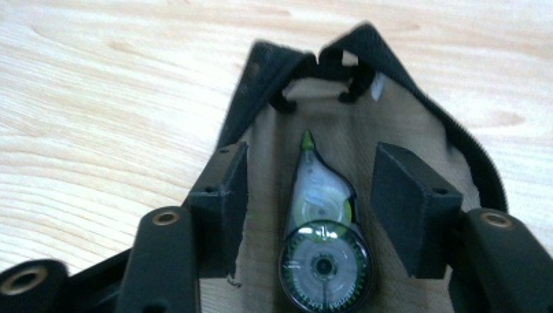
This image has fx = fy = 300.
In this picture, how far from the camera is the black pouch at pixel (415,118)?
18.8 cm from the camera.
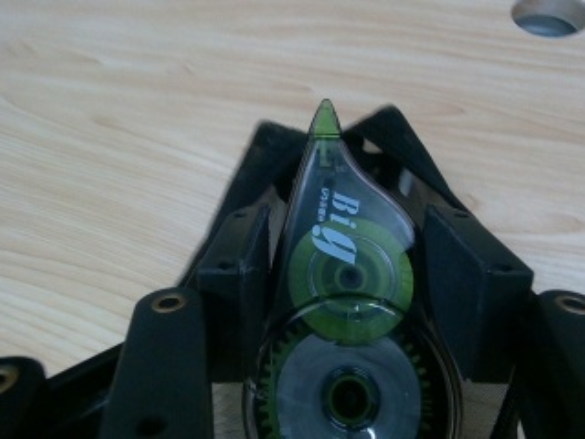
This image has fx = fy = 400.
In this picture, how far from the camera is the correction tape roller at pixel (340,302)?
8.6 cm from the camera.
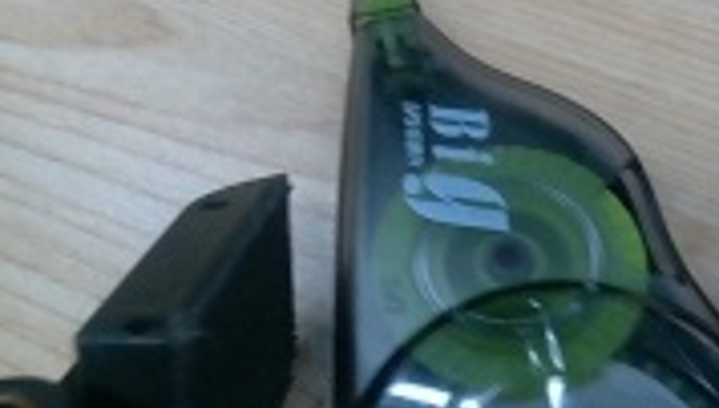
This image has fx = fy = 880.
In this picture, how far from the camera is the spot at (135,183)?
12.3 cm from the camera.
